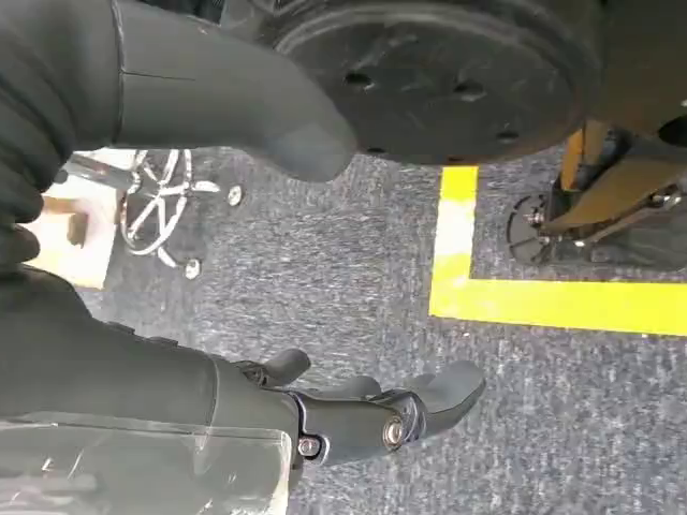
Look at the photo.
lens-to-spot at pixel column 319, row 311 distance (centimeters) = 86.6
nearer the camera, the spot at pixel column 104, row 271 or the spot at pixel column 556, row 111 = spot at pixel column 556, row 111
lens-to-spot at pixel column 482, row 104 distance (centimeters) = 13.8
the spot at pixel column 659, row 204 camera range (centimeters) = 35.6
